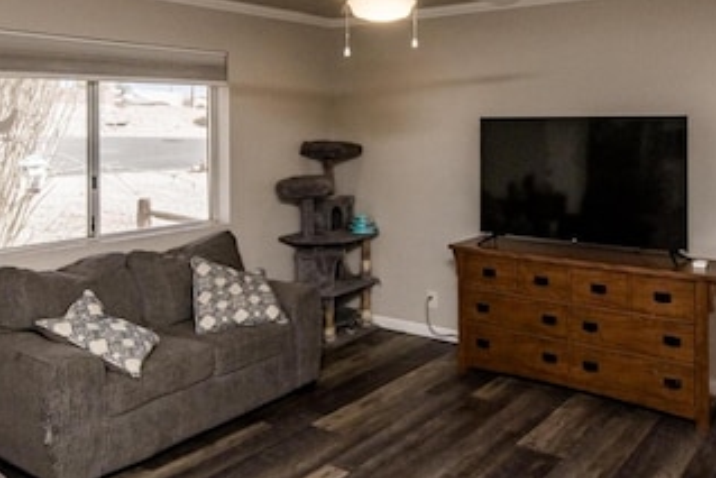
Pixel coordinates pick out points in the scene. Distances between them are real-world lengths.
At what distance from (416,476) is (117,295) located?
1.89 m

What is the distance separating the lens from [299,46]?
540 cm

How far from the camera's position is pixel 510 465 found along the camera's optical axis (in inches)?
135

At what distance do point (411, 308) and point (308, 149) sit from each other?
4.84ft

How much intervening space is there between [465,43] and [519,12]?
18.4 inches

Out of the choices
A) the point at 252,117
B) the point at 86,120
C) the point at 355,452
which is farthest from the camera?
the point at 252,117

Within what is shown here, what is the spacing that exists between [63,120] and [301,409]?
219cm

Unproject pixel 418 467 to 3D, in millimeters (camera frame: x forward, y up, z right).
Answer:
(3451, -1076, 298)

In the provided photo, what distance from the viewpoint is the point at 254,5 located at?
4939 millimetres

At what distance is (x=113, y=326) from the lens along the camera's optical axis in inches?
142

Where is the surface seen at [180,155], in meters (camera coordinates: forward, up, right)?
(4.92, 0.59, -1.21)

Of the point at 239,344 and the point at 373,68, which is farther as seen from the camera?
the point at 373,68

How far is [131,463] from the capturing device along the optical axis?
347 cm

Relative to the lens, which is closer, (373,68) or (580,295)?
(580,295)

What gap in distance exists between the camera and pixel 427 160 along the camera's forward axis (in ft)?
17.2

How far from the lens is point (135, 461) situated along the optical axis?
3482 millimetres

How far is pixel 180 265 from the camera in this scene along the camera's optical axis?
14.0 feet

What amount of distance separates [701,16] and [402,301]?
2959mm

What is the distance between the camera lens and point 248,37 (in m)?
5.01

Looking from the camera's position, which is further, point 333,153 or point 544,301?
point 333,153

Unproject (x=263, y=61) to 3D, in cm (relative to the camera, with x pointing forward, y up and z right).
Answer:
(514, 132, -69)

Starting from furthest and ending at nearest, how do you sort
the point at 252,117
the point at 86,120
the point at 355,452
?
the point at 252,117
the point at 86,120
the point at 355,452

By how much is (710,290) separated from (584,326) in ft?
2.46
